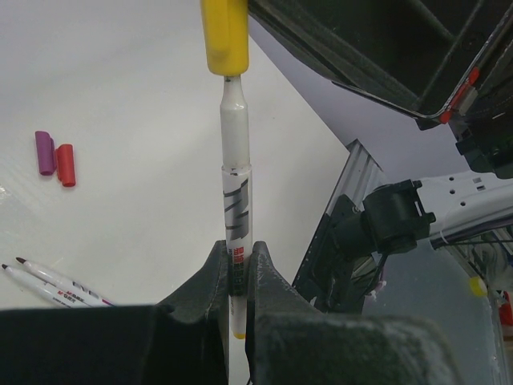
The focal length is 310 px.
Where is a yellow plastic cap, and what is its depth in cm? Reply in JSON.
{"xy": [224, 36], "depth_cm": 7.1}
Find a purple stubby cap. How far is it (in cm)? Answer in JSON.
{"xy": [44, 152], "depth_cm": 28.1}
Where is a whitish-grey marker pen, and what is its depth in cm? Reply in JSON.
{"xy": [236, 200], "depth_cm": 10.7}
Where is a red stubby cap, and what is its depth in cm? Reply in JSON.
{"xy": [66, 164], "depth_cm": 28.8}
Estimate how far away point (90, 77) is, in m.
0.35
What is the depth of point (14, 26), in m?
0.32
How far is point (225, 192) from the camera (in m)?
0.11
